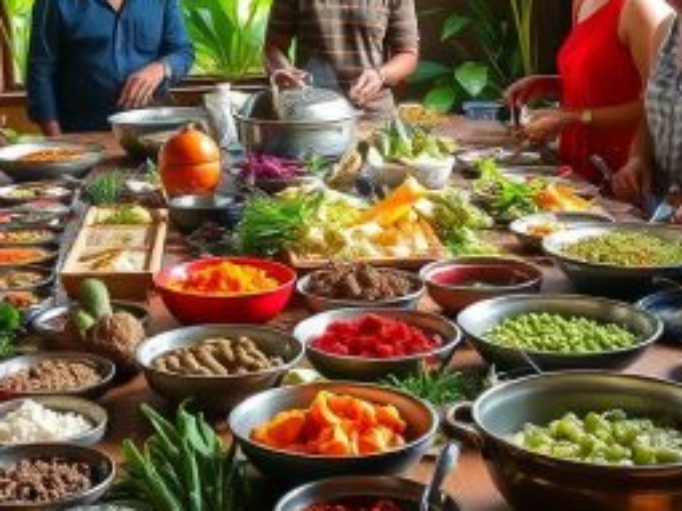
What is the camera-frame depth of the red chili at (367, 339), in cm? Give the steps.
Edge pixels: (310, 340), (440, 341)
Actual size parallel to the image plane ≈ 20.2 cm
Size in pixels = √((440 − 310)² + (341 − 340)²) = 130 px
Focal length ≈ 1320 px
Depth = focal length × actual size ÷ size in pixels = 1320 × 20.2 ÷ 130 = 205.1 cm
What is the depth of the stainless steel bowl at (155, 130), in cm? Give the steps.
Edge pixels: (113, 135), (209, 122)
Actual size parallel to the image plane ≈ 28.8 cm
Size in pixels = √((209 − 113)² + (135 − 122)²) = 97 px
Depth = focal length × actual size ÷ size in pixels = 1320 × 28.8 ÷ 97 = 391.9 cm
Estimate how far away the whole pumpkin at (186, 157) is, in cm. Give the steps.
Edge pixels: (190, 126), (190, 196)
Actual size parallel to the image plane ≈ 15.8 cm
Size in pixels = 196 − 126 = 70 px
Depth = focal length × actual size ÷ size in pixels = 1320 × 15.8 ÷ 70 = 297.9 cm
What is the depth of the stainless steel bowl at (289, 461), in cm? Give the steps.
Edge pixels: (233, 441), (439, 417)
Actual size parallel to the image plane ≈ 25.9 cm
Size in pixels = √((439 − 233)² + (441 − 417)²) = 207 px
Depth = focal length × actual size ÷ size in pixels = 1320 × 25.9 ÷ 207 = 165.2 cm
